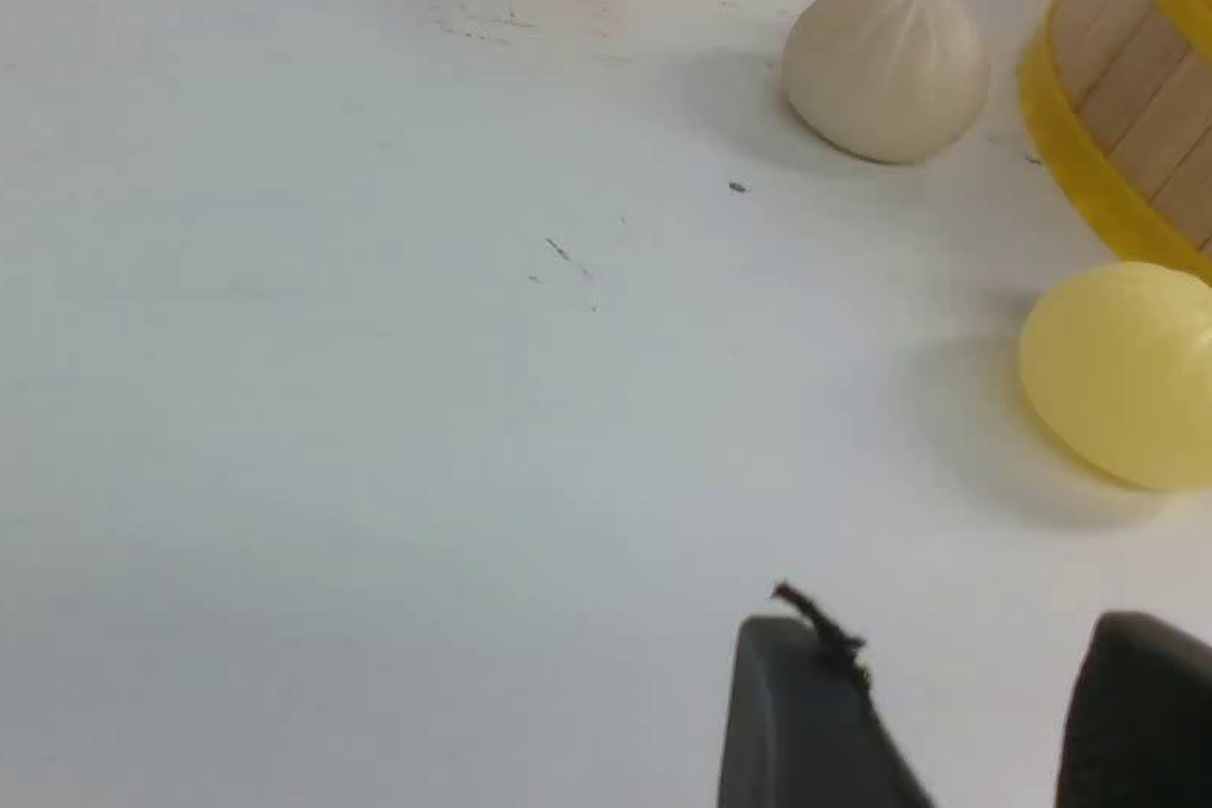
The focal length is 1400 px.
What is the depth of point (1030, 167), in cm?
39.1
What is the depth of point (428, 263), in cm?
30.1
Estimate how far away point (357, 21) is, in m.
0.36
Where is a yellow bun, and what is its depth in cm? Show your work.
Pixel: (1152, 375)
Endpoints: (1094, 470), (1208, 287)
Size in pixels = sqrt((1208 - 1094)^2 + (470 - 287)^2) = 216 px
Physical size ≈ 4.4 cm
Distance = focal length * physical size / size in pixels = 1400 * 4.4 / 216 = 28.5 cm
